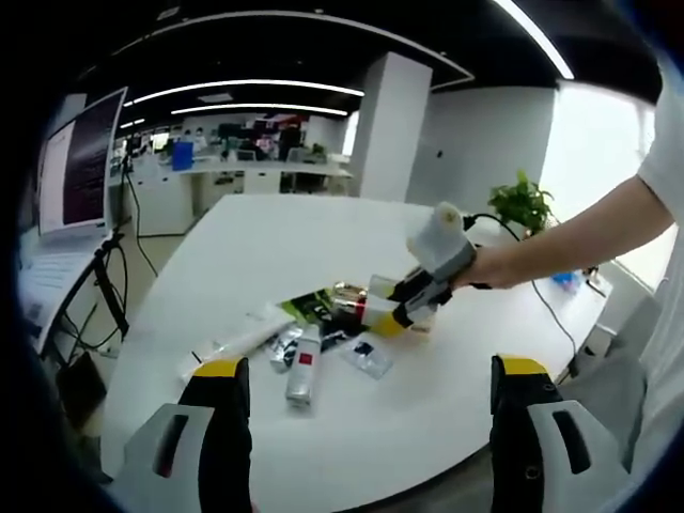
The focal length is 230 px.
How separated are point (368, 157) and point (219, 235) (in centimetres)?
244.7

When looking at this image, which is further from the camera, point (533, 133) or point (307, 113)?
point (307, 113)

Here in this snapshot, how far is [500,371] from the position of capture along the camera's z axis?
82 millimetres

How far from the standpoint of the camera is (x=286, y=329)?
11.84 inches

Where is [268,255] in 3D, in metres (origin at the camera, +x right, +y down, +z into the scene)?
(-0.218, -0.017, 0.486)

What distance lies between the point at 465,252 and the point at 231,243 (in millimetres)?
530

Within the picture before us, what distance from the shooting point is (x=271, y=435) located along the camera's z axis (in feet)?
0.544

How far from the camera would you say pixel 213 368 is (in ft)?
0.262

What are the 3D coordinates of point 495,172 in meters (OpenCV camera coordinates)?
(1.562, -1.083, 2.218)

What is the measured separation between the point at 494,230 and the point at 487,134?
6.275 ft

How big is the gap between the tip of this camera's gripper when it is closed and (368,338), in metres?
0.207

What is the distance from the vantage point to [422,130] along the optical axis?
3279mm

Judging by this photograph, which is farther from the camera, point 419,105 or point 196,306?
point 419,105

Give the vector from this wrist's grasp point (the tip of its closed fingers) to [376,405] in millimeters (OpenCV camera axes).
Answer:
(17, 113, 100)

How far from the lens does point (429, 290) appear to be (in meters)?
0.282

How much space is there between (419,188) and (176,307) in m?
3.656

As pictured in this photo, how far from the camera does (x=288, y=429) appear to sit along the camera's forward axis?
178mm

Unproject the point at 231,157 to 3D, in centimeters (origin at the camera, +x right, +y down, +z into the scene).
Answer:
(-276.3, -220.0, 373.9)

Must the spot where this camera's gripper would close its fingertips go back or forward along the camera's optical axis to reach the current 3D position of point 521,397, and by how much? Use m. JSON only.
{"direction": "back", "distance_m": 0.062}

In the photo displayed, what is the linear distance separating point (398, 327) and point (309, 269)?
0.239 m

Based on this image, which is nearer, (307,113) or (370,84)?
(370,84)

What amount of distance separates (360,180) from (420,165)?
128.9 cm

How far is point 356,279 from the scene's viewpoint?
18.26 inches

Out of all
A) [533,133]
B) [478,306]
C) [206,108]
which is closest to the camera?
[478,306]

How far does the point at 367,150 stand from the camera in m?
2.559

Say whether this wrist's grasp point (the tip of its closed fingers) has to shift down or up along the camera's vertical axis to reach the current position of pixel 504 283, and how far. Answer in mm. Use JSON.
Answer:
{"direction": "up", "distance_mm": 26}

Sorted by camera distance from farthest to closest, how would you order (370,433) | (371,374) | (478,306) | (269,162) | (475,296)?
(269,162)
(475,296)
(478,306)
(371,374)
(370,433)
